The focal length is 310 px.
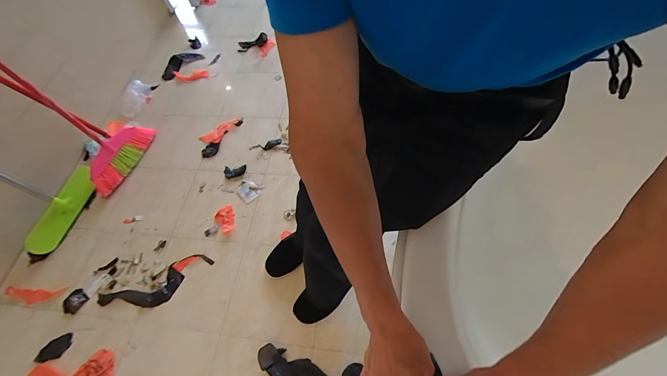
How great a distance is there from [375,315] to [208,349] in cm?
80.6

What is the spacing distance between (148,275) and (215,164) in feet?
1.582

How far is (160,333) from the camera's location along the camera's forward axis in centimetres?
96.6

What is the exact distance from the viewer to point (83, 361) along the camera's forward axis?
90.1cm

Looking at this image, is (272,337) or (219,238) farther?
(219,238)

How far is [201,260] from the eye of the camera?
3.530ft

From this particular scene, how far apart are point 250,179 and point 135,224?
45.9cm

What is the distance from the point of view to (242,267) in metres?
1.058

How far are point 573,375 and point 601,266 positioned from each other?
0.353 feet

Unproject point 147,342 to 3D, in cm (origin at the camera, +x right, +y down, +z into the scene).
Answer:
(-57.6, 48.0, 94.8)

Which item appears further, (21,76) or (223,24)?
(223,24)

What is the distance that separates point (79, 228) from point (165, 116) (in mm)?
580

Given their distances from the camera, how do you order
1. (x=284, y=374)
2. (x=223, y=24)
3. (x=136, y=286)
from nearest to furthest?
(x=284, y=374)
(x=136, y=286)
(x=223, y=24)

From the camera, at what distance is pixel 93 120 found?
4.299 ft

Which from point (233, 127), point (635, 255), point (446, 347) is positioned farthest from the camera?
point (233, 127)

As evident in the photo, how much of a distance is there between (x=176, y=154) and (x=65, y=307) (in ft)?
2.151

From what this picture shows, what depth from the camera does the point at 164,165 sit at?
130.9 cm

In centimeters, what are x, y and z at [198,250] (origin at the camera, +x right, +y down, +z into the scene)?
(-48.4, 22.5, 109.7)

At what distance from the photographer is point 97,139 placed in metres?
1.266

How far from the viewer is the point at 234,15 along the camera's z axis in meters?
1.638

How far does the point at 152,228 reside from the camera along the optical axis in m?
1.152

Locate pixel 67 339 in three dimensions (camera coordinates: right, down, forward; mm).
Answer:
(-820, 467, 940)

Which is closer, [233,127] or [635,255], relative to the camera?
[635,255]
